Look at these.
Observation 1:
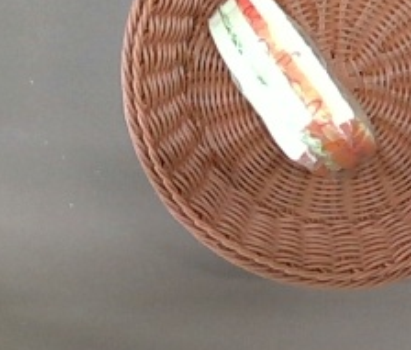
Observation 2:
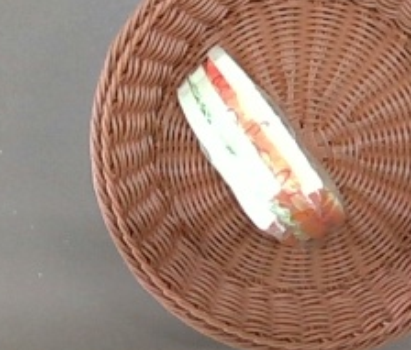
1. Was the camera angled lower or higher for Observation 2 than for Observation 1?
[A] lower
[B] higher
B
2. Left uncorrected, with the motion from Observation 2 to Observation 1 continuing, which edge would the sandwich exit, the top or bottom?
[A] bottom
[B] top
B
